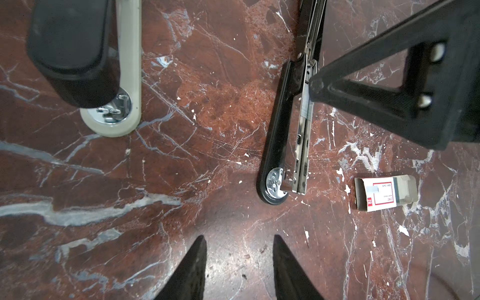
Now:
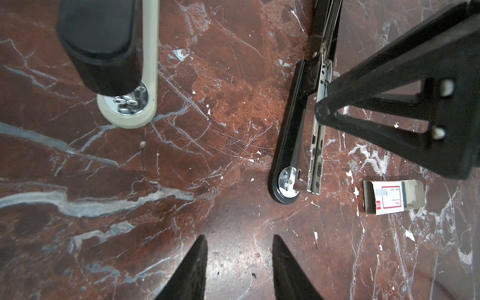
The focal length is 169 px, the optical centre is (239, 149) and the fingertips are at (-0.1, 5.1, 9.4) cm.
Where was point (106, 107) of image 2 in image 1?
[89, 117]
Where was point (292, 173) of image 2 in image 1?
[281, 174]
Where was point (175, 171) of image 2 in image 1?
[161, 177]
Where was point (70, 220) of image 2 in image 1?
[57, 229]
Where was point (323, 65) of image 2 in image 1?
[307, 65]
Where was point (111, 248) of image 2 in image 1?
[99, 255]
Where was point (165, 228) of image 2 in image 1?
[153, 234]
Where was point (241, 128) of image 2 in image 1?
[228, 132]
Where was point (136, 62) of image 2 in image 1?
[111, 74]
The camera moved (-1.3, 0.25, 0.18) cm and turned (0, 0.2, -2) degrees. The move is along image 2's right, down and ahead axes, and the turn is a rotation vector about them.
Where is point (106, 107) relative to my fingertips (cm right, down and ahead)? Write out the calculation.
Same point in image 1: (89, 117)
Lens distortion: small
With the camera's turn undone = (89, 117) rotated by (0, -0.2, 2) degrees = (89, 112)
Parallax in x = 89 - 106 = -17 px
Pixels from centre = 89 - 239 = -150 px
Depth = (focal length * move right - pixels from centre * move ahead) / parallax = (169 * (-1.3) - (-150) * 0.18) / (-17) = (-219.7 - (-27)) / (-17) = -192.7 / (-17) = 11.3 cm
Right of the camera ≈ -8.9 cm
Down from the camera ≈ -2.6 cm
From the fingertips = (right, down, depth) - fingertips = (-8.9, -2.6, 11.3) - (-0.1, 5.1, 9.4) = (-8.8, -7.7, 1.9) cm
Between the fingers? no
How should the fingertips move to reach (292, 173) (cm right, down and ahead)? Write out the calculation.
Same point in image 1: (281, 174)
Lens distortion: small
With the camera's turn undone = (281, 174) rotated by (0, -0.2, 2) degrees = (279, 175)
Parallax in x = 279 - 292 = -13 px
Pixels from centre = 279 - 239 = 40 px
Depth = (focal length * move right - pixels from centre * move ahead) / parallax = (169 * (-1.3) - 40 * 0.18) / (-13) = (-219.7 - 7.2) / (-13) = -226.9 / (-13) = 17.5 cm
Right of the camera = (x - centre x) * depth / focal length = (292 - 239) * 17.5 / 169 = 5.5 cm
Down from the camera = (y - centre y) * depth / focal length = (173 - 149) * 17.5 / 169 = 2.5 cm
From the fingertips = (right, down, depth) - fingertips = (5.5, 2.5, 17.5) - (-0.1, 5.1, 9.4) = (5.6, -2.6, 8.1) cm
Between the fingers? no
